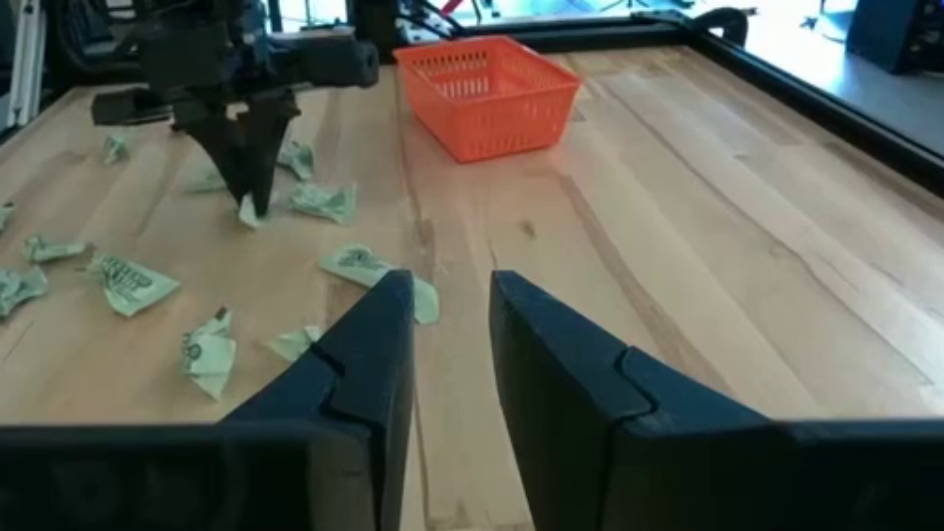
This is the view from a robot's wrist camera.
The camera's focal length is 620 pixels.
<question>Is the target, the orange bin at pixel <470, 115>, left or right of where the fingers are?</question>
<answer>Right.</answer>
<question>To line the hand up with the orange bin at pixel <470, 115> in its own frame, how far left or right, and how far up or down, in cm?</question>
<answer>Right: 3.6 centimetres, down: 4.4 centimetres.</answer>
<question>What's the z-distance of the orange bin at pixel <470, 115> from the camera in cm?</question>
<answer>Roughly 45.0 centimetres.</answer>
